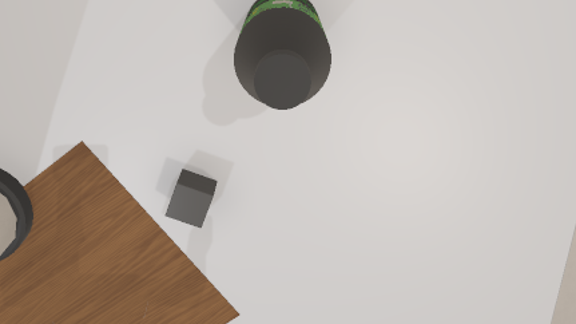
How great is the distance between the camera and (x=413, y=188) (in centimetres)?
53.8

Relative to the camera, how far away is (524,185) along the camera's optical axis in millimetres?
538

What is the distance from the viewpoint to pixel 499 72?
0.501m

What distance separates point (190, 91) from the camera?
504 millimetres

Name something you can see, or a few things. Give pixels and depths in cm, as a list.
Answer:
- block [191,198]: 50.5 cm
- bottle [282,39]: 33.8 cm

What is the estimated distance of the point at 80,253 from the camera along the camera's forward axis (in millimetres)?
559

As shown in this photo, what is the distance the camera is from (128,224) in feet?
1.798

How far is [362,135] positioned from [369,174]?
0.036m

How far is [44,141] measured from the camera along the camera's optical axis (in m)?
0.519

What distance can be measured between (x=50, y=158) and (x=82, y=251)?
9.2 cm

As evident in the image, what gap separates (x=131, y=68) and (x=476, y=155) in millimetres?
300

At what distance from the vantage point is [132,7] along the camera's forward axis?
478mm

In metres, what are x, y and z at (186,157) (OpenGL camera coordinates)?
(-0.088, 0.004, -0.526)

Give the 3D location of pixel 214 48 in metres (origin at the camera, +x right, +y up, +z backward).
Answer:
(-0.060, 0.092, -0.491)
